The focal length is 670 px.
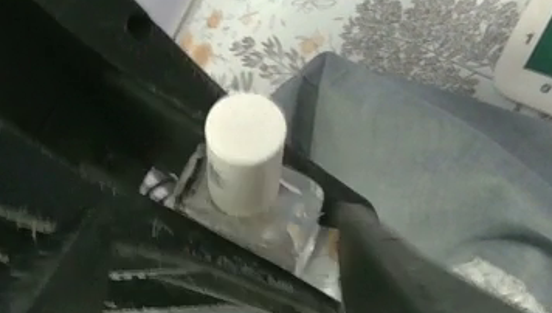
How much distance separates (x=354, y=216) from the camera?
14.0cm

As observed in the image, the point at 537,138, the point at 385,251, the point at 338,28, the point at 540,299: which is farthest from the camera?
the point at 338,28

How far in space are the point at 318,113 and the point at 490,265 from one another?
0.14m

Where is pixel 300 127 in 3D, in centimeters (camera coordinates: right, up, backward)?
(1.4, 1.9, -43.7)

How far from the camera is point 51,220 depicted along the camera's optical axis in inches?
5.82

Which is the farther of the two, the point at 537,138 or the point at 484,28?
the point at 484,28

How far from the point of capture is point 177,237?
158mm

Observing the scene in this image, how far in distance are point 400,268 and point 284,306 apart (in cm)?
6.9

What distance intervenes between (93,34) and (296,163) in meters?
0.06

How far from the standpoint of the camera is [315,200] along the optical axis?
16.8cm

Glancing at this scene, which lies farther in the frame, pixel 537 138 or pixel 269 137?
pixel 537 138

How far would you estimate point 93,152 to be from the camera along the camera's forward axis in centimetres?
18.6

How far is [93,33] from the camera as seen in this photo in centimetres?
15.8

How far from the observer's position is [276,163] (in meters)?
0.13

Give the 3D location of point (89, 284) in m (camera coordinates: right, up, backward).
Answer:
(-0.038, -0.026, -0.134)

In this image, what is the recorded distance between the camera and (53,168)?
0.15 m

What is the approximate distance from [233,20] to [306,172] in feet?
1.54
